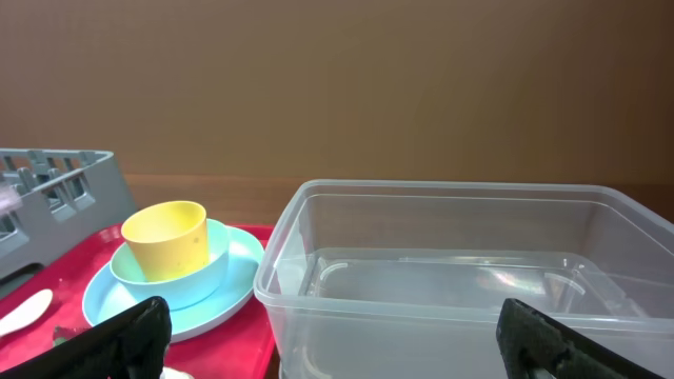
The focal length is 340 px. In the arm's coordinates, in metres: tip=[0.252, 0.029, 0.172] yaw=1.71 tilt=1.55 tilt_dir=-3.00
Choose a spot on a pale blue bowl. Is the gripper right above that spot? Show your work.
Pale blue bowl: at (183, 291)
Where the gripper would land: below the image
Offset right in the image ≈ -0.146 m
Offset up in the image ≈ 0.172 m
Image right, in the arm's axes = (cos(yaw), sin(yaw)) = (cos(1.71), sin(1.71)) = (-0.139, 0.990)
Image up, in the arm's axes = (-sin(yaw), cos(yaw)) = (-0.990, -0.139)
Move = offset right × image right + offset up × image up = -0.146 × (-0.139, 0.990) + 0.172 × (-0.990, -0.139) = (-0.150, -0.168) m
Target = tip + move = (0.252, 0.029) + (-0.150, -0.168) = (0.102, -0.139) m
Length of the move = √((-0.150)² + (-0.168)²) = 0.225 m
Lined up (within 0.02 m)? 0.225 ≥ 0.02, so no
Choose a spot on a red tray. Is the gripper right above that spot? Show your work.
Red tray: at (228, 353)
Where the gripper would land: below the image
Offset right in the image ≈ -0.100 m
Offset up in the image ≈ 0.136 m
Image right, in the arm's axes = (cos(yaw), sin(yaw)) = (cos(1.71), sin(1.71)) = (-0.139, 0.990)
Image up, in the arm's axes = (-sin(yaw), cos(yaw)) = (-0.990, -0.139)
Move = offset right × image right + offset up × image up = -0.100 × (-0.139, 0.990) + 0.136 × (-0.990, -0.139) = (-0.121, -0.118) m
Target = tip + move = (0.252, 0.029) + (-0.121, -0.118) = (0.131, -0.089) m
Length of the move = √((-0.121)² + (-0.118)²) = 0.169 m
Lined up (within 0.02 m)? 0.169 ≥ 0.02, so no
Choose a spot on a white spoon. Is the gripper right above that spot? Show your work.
White spoon: at (28, 311)
Where the gripper would land: below the image
Offset right in the image ≈ -0.317 m
Offset up in the image ≈ 0.183 m
Image right, in the arm's axes = (cos(yaw), sin(yaw)) = (cos(1.71), sin(1.71)) = (-0.139, 0.990)
Image up, in the arm's axes = (-sin(yaw), cos(yaw)) = (-0.990, -0.139)
Move = offset right × image right + offset up × image up = -0.317 × (-0.139, 0.990) + 0.183 × (-0.990, -0.139) = (-0.137, -0.339) m
Target = tip + move = (0.252, 0.029) + (-0.137, -0.339) = (0.115, -0.310) m
Length of the move = √((-0.137)² + (-0.339)²) = 0.366 m
Lined up (within 0.02 m)? 0.366 ≥ 0.02, so no
